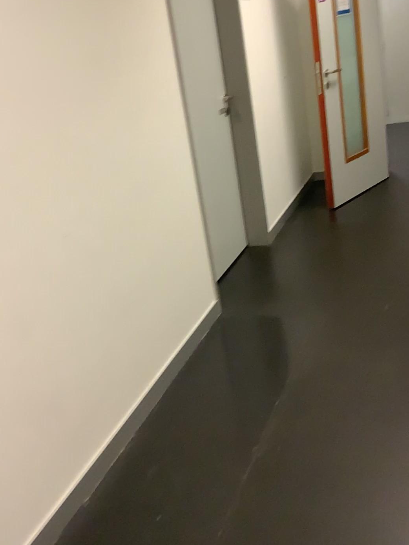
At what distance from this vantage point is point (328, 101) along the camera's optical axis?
4.51 m

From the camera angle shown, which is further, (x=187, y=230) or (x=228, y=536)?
(x=187, y=230)

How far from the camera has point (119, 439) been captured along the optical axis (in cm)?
237

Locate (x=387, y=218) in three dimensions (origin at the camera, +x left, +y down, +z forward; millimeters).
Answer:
(-1283, -377, 4377)

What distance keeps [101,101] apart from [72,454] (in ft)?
4.11

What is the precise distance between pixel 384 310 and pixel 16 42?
82.9 inches

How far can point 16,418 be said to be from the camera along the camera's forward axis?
186 cm

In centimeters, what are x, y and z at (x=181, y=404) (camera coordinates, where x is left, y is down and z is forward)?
(9, 53, 258)

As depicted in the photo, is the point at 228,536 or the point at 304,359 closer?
the point at 228,536

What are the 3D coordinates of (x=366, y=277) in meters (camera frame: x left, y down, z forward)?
(-0.90, 0.03, 3.49)

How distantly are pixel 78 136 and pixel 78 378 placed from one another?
0.83m

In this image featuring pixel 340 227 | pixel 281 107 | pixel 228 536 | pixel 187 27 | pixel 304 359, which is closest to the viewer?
pixel 228 536

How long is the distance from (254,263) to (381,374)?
1566 mm

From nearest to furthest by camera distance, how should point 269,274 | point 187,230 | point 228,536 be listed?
point 228,536
point 187,230
point 269,274

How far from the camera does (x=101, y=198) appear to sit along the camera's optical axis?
7.53ft

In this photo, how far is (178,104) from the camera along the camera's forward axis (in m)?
2.95

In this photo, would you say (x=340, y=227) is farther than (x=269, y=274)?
Yes

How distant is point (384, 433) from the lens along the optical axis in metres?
2.22

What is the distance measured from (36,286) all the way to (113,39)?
41.3 inches

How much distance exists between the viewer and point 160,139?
276 cm

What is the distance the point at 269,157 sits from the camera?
14.3 feet

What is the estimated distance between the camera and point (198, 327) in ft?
10.4

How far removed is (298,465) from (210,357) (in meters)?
0.86
